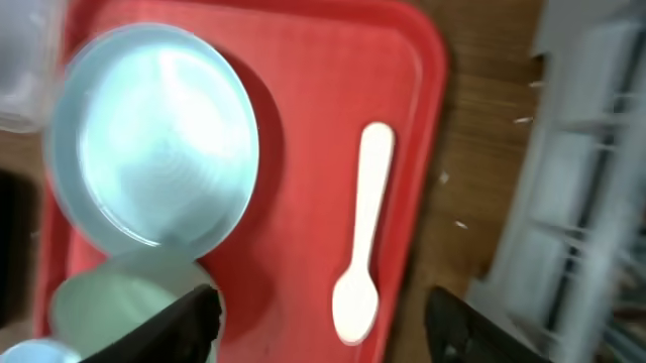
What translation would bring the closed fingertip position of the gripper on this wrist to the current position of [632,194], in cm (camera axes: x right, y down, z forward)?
(11.7, -3.0, 2.7)

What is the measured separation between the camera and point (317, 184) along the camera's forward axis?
0.247m

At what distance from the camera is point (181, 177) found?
26.5 centimetres

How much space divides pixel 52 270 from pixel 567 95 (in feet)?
1.338

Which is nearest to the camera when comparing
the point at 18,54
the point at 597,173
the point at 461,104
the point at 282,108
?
the point at 597,173

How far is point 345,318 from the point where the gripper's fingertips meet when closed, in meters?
0.162

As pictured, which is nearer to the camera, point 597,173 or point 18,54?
point 597,173

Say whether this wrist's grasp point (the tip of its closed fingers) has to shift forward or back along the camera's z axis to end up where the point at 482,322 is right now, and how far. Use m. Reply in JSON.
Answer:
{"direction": "back", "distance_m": 0.025}

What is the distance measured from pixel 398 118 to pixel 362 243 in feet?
0.303

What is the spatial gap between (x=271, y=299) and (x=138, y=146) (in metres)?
0.167

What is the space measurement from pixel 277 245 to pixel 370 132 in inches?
4.44

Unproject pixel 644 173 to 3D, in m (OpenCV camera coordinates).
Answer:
(0.120, -0.002, 0.120)

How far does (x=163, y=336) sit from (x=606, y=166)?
0.188m

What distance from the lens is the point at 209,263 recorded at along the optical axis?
0.270 meters

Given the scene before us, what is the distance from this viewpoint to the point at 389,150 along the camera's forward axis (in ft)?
0.742

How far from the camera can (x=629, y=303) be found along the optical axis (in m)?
0.213

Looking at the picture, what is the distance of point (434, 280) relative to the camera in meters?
0.237

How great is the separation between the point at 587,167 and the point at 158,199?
0.943 feet

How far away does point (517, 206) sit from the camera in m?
0.193

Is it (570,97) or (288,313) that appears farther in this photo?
(288,313)

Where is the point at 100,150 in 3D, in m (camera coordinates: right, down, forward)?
(-0.187, -0.025, 0.277)

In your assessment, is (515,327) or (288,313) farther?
(288,313)

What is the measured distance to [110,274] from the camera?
0.680 feet

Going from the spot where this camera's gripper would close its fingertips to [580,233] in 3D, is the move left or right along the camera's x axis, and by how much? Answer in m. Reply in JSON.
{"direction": "right", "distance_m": 0.124}

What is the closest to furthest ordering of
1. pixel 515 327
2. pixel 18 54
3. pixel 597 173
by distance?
1. pixel 597 173
2. pixel 515 327
3. pixel 18 54

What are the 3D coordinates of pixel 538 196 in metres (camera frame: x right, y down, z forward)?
(0.120, 0.009, 0.178)

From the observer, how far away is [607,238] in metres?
0.125
